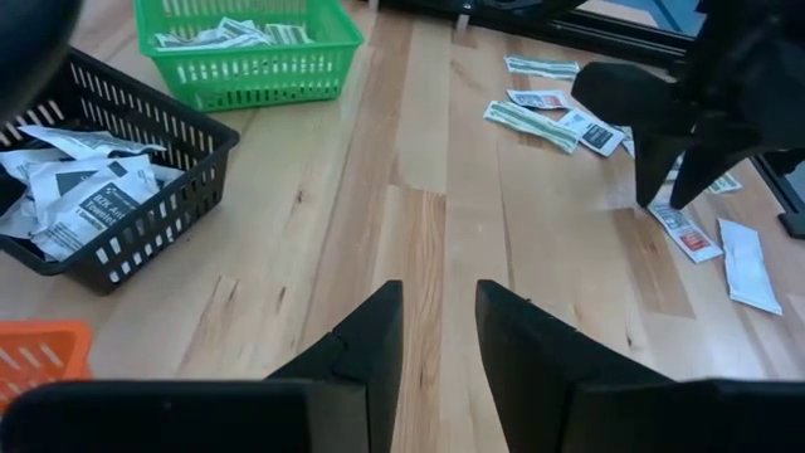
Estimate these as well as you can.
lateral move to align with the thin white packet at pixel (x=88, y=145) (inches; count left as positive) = +7.6
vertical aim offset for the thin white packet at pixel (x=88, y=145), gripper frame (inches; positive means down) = -0.9
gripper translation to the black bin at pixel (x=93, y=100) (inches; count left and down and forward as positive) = +8.6, -1.8, +7.3
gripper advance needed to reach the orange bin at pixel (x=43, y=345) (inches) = 1.2
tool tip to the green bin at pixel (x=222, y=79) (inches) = 10.6
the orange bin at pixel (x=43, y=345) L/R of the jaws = left
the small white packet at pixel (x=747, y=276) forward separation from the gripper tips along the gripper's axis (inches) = 7.3
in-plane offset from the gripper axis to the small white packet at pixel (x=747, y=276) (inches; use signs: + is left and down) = -10.0, +3.3
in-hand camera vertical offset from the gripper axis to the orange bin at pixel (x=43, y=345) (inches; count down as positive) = +1.4
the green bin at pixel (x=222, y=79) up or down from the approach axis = up
